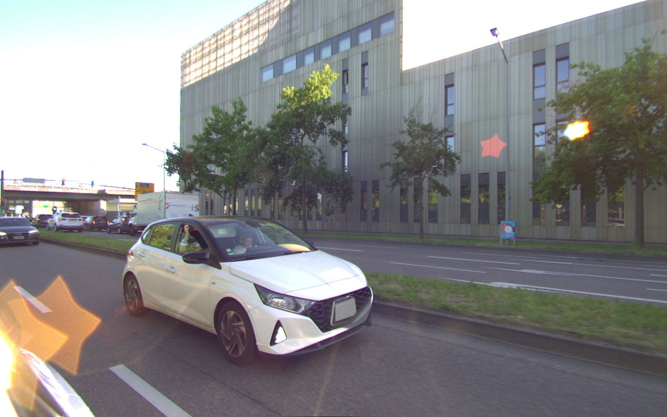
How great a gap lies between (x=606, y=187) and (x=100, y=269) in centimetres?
2565

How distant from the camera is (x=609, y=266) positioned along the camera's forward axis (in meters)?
10.6

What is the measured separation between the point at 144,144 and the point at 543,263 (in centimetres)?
4408

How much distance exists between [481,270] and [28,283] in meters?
10.8

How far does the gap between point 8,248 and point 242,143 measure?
17.9 m

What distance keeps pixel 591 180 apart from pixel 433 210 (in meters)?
11.0

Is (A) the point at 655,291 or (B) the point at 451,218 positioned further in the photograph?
(B) the point at 451,218

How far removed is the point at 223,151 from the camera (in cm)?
3407

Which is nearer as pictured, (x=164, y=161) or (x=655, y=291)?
(x=655, y=291)

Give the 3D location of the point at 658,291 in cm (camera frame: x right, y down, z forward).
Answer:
(614, 152, 644)

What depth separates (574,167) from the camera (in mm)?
15588

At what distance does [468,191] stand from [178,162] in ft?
98.7

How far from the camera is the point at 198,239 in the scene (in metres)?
5.74

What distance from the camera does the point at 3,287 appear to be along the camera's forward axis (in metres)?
7.27

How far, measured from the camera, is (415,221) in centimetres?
2877

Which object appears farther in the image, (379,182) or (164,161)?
(164,161)

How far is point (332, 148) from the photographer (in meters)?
34.8

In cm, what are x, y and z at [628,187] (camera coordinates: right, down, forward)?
(1739, -114, 2008)

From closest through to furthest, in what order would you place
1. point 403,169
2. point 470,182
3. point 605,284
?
1. point 605,284
2. point 403,169
3. point 470,182

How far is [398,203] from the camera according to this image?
1174 inches

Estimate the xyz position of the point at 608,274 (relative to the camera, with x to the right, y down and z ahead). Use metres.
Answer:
(7.17, 1.67, 8.87)

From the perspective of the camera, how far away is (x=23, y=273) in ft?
30.0

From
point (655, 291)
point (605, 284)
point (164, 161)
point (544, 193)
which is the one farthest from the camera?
point (164, 161)
